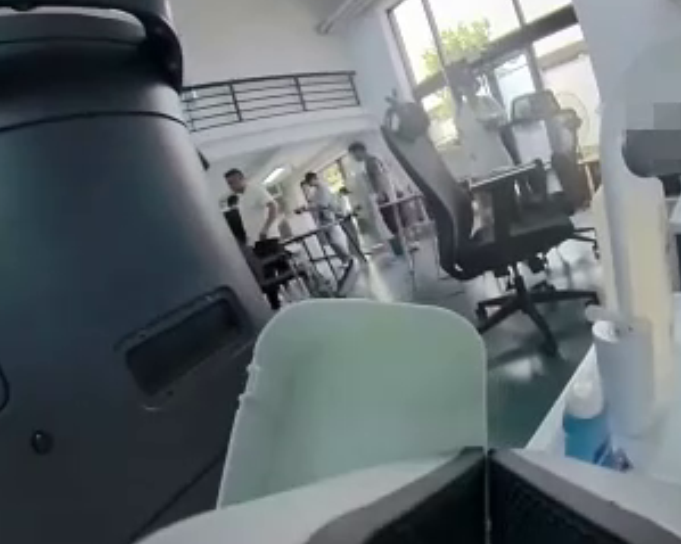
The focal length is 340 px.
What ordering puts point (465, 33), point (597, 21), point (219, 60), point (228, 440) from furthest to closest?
point (219, 60)
point (465, 33)
point (597, 21)
point (228, 440)

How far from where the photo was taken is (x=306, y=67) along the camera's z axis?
585.6 centimetres

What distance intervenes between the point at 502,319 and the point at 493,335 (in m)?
0.118

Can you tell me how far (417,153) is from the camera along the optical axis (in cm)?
132.7

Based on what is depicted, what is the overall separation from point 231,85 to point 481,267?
5.574 metres

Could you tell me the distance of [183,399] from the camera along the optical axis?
0.982 ft

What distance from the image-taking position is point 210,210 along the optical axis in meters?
0.390

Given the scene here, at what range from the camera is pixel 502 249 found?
119.6cm

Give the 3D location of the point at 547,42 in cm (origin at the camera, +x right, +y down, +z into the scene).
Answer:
(246.3, -317.3, 349.6)

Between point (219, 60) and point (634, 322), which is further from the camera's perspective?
point (219, 60)

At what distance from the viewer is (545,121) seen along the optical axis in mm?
1855

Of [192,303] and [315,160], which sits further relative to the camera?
[315,160]

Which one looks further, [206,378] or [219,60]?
[219,60]

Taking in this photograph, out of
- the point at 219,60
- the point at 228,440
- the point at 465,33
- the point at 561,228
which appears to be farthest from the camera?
the point at 219,60

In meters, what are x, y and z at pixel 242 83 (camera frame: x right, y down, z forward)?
(-1.732, -2.985, 5.496)

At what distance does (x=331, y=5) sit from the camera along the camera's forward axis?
562.2 cm

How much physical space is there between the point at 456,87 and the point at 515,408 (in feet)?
17.536

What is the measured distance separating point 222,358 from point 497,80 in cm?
550.8

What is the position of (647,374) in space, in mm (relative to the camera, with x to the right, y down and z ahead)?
(253, 92, 204)

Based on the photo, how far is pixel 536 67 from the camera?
3.786m

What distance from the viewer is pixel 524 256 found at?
1184mm

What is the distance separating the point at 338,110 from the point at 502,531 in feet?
22.332

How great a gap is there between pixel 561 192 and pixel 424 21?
4867 millimetres
